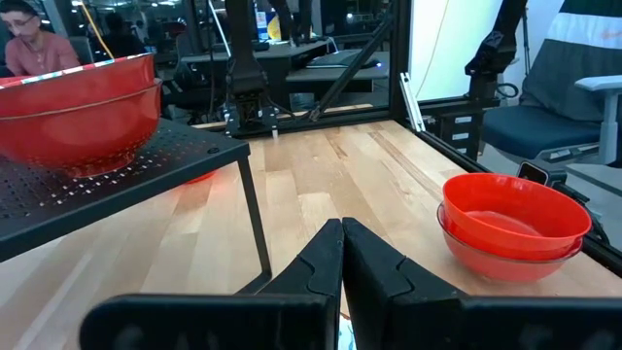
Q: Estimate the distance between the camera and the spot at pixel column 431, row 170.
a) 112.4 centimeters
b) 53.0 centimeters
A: b) 53.0 centimeters
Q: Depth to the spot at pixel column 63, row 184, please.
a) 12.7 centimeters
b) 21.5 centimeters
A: b) 21.5 centimeters
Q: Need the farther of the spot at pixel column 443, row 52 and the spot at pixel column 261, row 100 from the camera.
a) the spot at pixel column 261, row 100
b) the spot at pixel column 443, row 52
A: b) the spot at pixel column 443, row 52
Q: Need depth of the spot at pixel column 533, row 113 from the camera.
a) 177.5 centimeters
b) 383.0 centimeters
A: a) 177.5 centimeters
